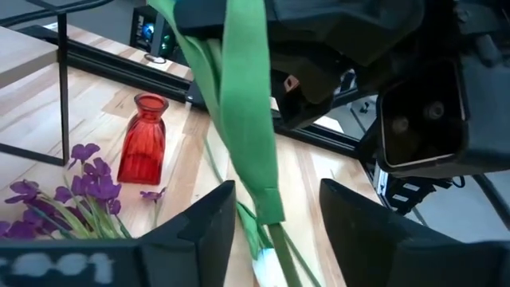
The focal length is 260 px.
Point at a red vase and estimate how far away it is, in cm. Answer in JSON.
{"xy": [143, 139], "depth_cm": 30.5}
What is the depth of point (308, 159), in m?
0.539
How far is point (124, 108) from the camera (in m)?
0.444
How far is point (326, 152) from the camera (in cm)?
59.1
